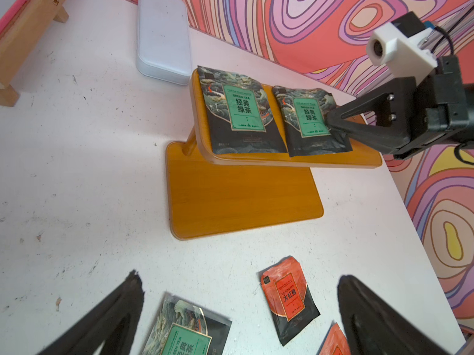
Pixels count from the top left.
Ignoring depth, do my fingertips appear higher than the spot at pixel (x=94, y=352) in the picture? Yes.
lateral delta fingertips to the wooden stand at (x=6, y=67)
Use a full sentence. The sideways correction needed to align the end effector with the wooden stand at (x=6, y=67) is 9.0 inches left.
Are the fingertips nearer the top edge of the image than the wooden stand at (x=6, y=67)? No.
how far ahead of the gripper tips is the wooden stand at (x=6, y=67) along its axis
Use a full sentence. In the pointing direction, the distance still to close between the jaws and the wooden stand at (x=6, y=67) is 6.3 inches.
